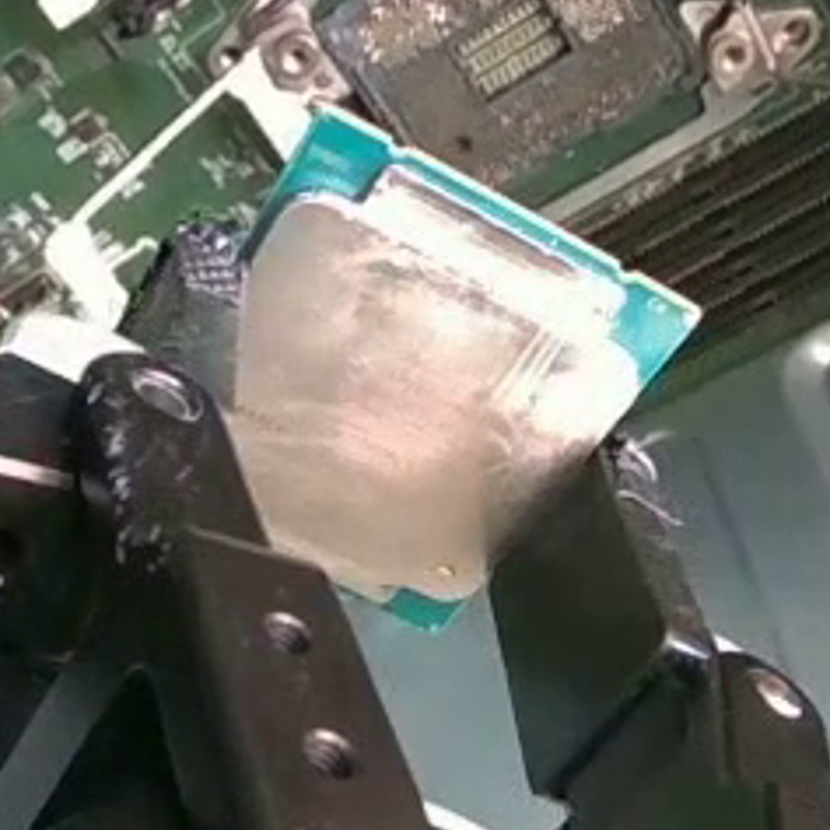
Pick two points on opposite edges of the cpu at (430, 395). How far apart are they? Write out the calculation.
Actual span: about 3.9 cm
Edge pixels: (243, 292), (562, 468)
Span in the image = sqrt((562 - 243)^2 + (468 - 292)^2) = 364 px
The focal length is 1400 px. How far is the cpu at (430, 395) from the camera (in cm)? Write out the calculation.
Distance = focal length * actual span / span in the image = 1400 * 3.9 / 364 = 15.0 cm
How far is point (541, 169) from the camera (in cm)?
28.1
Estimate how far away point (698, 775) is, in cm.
10.9
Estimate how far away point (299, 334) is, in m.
0.141
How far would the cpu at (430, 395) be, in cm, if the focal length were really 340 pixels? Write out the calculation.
Distance = focal length * actual span / span in the image = 340 * 3.9 / 364 = 3.6 cm
